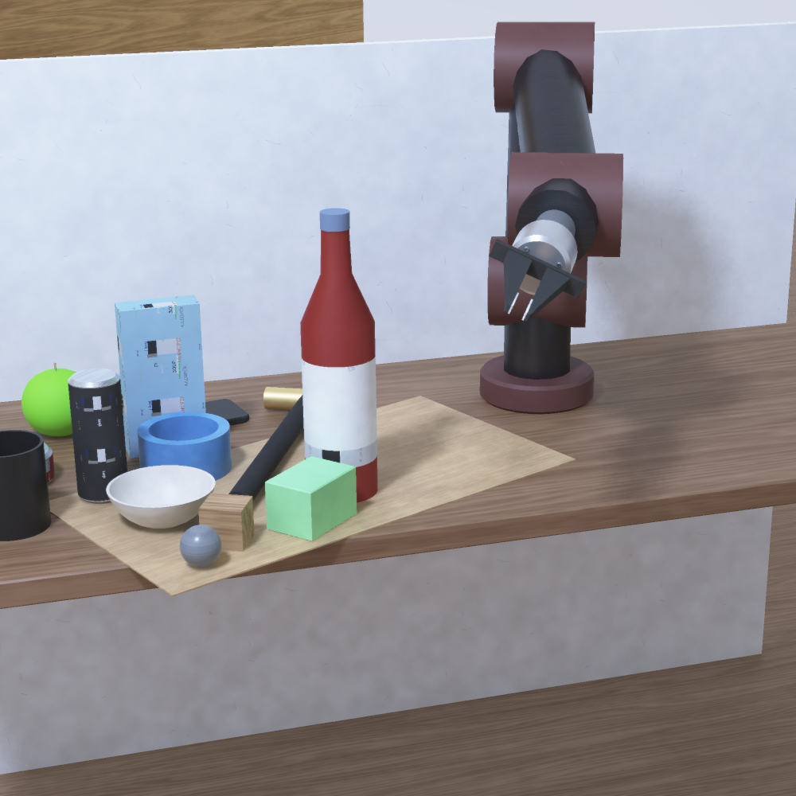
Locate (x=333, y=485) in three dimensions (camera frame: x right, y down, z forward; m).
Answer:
(-0.064, 0.087, 1.558)

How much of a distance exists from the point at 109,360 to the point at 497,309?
0.571m

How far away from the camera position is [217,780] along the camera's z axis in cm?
225.0

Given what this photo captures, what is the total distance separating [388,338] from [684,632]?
0.727 m

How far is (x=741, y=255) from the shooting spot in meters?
2.324

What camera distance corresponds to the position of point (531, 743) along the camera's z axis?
2.332 metres

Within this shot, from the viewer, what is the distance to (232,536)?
1.520 metres

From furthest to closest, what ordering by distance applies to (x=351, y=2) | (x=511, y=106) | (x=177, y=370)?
(x=351, y=2) > (x=511, y=106) > (x=177, y=370)

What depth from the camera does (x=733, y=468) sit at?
1.711 metres

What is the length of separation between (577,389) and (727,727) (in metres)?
0.757

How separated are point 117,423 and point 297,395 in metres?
0.314

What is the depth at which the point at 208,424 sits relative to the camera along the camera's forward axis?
5.703 ft

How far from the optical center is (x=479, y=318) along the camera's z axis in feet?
7.356

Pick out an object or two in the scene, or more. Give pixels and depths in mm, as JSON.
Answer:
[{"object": "ball", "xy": [200, 545], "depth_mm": 1471}, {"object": "block", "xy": [310, 498], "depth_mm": 1526}]

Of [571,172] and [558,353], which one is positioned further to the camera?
[558,353]

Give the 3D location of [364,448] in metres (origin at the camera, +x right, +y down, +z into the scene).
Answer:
(-0.035, 0.052, 1.617)

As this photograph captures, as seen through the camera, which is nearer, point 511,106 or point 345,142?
point 511,106

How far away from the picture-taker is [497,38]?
6.035 feet
